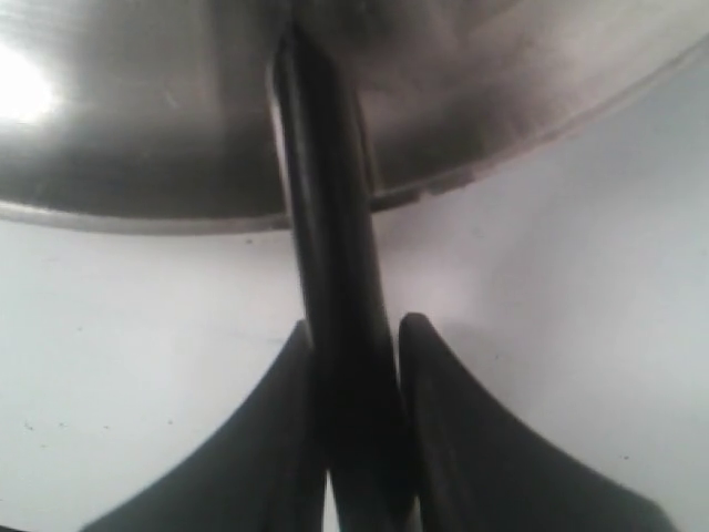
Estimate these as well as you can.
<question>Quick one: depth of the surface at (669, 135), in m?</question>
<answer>0.122 meters</answer>
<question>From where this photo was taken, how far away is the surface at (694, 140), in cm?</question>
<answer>12.2 centimeters</answer>
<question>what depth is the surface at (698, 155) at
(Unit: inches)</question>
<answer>4.9 inches</answer>
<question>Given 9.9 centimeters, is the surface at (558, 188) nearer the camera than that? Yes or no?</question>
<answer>No</answer>
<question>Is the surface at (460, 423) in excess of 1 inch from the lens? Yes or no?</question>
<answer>Yes</answer>
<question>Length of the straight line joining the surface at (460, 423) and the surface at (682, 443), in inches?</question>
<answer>4.4 inches</answer>
